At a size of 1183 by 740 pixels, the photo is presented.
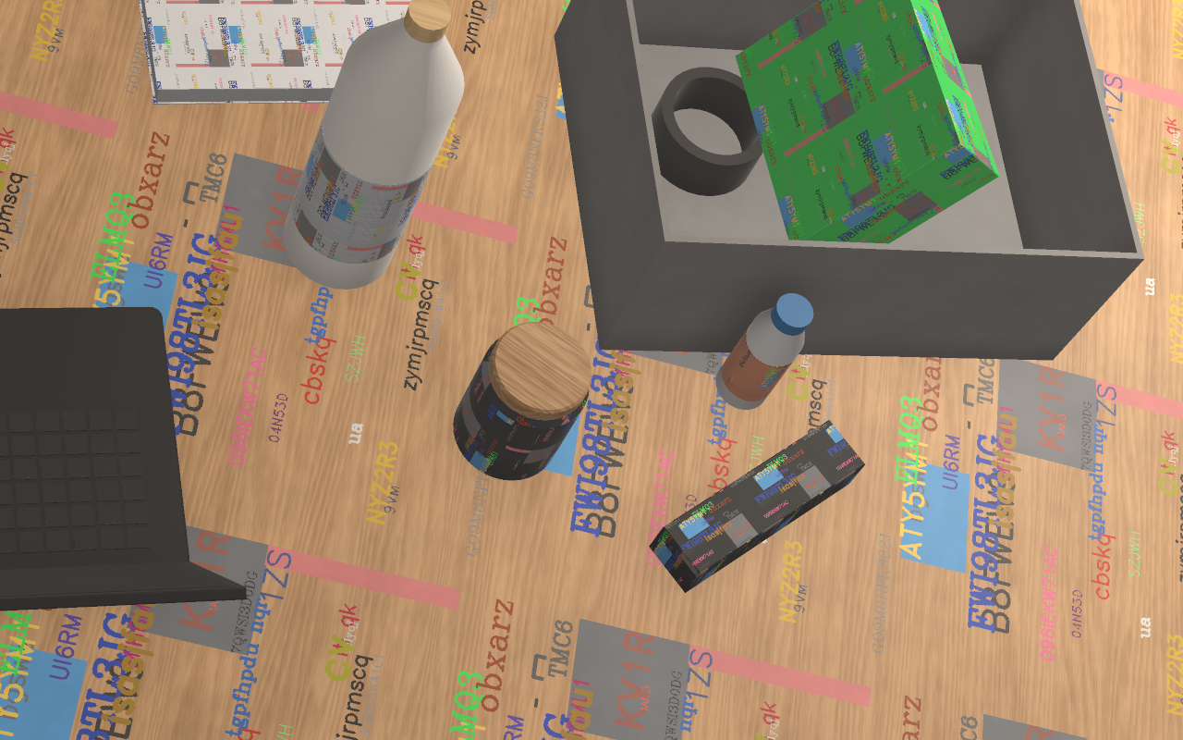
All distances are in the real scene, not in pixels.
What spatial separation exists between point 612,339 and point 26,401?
1.511 feet

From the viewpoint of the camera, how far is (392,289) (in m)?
2.114

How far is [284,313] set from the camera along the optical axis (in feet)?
6.812

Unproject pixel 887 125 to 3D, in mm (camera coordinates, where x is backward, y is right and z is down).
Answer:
(-2105, 231, -190)

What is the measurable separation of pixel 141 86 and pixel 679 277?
1.501 feet

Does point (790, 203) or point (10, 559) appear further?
point (790, 203)

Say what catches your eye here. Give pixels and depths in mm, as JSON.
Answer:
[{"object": "jar", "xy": [522, 400], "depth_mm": 1966}]

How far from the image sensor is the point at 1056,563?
7.122 ft

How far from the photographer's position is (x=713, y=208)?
223.6 cm

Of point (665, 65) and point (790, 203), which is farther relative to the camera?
point (665, 65)

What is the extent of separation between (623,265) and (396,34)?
0.306 meters

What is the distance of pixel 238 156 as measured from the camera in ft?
6.993

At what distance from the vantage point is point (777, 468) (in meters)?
2.093

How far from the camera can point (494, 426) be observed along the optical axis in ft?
6.555

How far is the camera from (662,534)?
80.55 inches

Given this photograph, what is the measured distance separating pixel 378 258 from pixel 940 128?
0.442 metres

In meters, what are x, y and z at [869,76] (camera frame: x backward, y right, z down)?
(-2.136, 0.220, -0.232)

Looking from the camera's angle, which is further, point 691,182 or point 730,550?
point 691,182
